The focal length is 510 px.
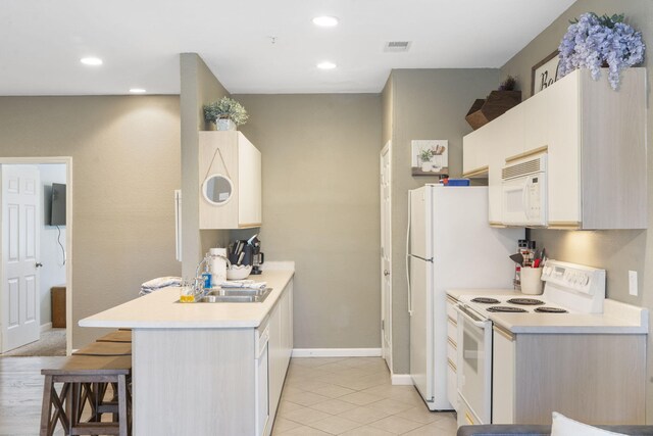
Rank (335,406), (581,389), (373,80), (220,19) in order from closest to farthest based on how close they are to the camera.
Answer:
(581,389) → (220,19) → (335,406) → (373,80)

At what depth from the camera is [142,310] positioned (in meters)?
2.89

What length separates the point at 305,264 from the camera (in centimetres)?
523

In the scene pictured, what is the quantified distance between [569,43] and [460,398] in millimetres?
2176

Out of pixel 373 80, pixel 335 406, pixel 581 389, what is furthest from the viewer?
pixel 373 80

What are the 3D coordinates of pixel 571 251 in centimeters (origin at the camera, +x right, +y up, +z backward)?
(147, -20, -304)

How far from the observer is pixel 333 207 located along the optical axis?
17.2 ft

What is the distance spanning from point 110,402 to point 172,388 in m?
0.60

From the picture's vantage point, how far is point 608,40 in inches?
92.8

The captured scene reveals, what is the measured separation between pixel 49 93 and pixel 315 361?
3.79 m

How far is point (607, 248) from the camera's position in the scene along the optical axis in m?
2.66

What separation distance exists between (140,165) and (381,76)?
8.45 ft

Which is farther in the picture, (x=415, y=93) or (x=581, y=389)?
(x=415, y=93)

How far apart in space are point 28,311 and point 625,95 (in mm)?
6160

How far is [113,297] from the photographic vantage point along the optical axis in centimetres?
516

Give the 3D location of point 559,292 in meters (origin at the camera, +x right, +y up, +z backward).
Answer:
(1.38, -0.44, -3.00)

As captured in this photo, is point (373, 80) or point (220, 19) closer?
point (220, 19)

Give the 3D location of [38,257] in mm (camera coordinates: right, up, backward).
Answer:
(-3477, -480, -6125)

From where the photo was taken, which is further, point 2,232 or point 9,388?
point 2,232

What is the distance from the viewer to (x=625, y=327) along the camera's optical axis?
2.35 m

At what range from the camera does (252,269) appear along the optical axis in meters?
4.87

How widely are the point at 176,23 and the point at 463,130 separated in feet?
8.07

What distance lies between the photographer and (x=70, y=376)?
2.62 meters
